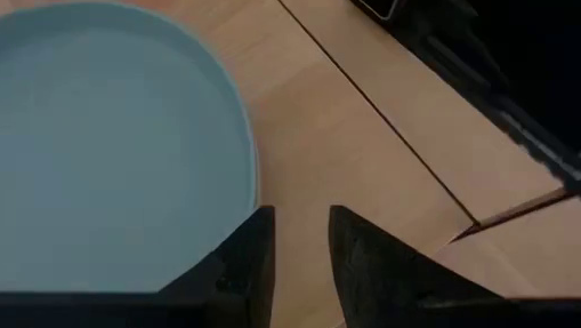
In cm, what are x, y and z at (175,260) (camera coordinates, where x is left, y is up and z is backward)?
(5.3, -4.4, -16.7)

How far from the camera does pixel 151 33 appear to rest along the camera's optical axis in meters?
0.181

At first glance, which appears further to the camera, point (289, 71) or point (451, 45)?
point (451, 45)

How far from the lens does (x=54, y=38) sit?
7.32 inches

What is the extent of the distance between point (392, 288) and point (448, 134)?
0.188 meters

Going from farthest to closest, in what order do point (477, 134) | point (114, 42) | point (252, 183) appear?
point (477, 134)
point (114, 42)
point (252, 183)

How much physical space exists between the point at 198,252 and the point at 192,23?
0.133 meters

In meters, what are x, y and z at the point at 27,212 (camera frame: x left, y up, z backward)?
(0.131, -0.024, -0.178)

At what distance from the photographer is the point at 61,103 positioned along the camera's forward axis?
7.34 inches

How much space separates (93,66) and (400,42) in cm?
19.4

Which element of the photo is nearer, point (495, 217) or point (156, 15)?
point (156, 15)

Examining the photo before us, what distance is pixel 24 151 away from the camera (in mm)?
184

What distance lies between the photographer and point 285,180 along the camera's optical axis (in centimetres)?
18.1

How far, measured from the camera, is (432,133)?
232mm

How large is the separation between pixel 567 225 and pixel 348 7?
0.194 m

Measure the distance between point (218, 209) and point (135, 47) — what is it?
0.095 m

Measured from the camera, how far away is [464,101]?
0.240 metres

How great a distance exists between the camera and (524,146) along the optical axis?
228 mm

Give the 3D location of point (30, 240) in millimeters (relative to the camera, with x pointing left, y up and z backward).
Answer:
(127, -37, -174)

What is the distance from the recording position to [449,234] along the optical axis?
0.171m

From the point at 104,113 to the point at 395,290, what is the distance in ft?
0.570

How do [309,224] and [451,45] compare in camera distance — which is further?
[451,45]

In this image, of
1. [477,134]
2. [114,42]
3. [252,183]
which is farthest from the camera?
[477,134]
